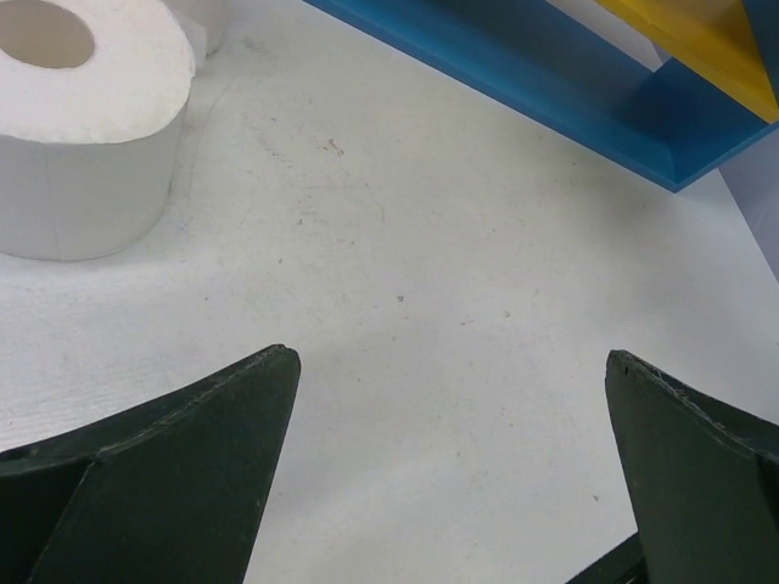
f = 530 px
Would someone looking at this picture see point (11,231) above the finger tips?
Yes.
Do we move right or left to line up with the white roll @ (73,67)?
Left.
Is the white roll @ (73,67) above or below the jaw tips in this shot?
Above.
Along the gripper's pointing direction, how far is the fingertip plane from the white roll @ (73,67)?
13.2 cm.
